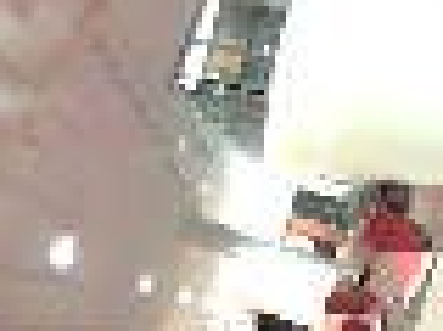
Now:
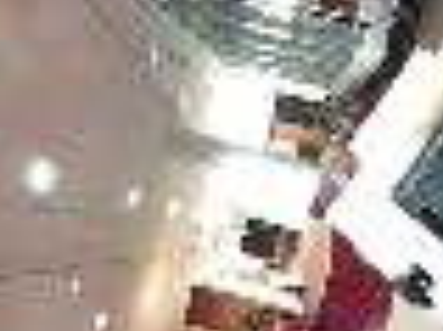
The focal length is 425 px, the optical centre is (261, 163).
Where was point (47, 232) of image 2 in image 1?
[55, 307]
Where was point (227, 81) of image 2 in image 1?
[247, 174]
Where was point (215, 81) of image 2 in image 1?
[236, 173]
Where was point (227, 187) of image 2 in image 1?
[240, 279]
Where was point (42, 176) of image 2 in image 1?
[62, 252]
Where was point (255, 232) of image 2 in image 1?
[265, 327]
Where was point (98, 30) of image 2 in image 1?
[129, 118]
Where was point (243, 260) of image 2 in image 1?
out of view
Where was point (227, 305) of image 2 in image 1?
out of view
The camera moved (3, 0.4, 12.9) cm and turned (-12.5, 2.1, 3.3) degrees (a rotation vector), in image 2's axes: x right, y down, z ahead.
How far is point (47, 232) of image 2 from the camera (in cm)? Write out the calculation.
In image 1: (55, 307)
Lens distortion: too large to triangulate
Depth by eye ≈ 361.0 cm
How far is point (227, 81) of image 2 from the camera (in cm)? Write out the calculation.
In image 1: (247, 174)
Lens distortion: small
Corrected for the turn = (247, 174) rotated by (12.5, -2.1, -3.3) degrees = (229, 81)
Disparity in x = 229 - 227 = 2 px, too small to triangulate
Depth by eye ≈ 648.8 cm
